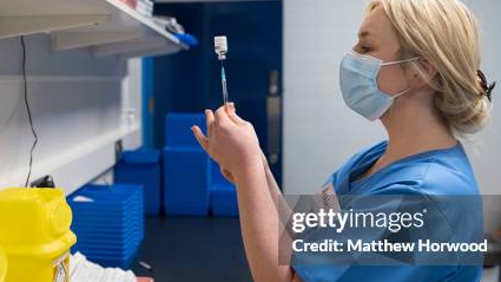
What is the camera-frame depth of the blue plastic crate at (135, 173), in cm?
306.1
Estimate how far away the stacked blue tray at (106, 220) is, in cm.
197.9
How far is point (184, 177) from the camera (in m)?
3.012
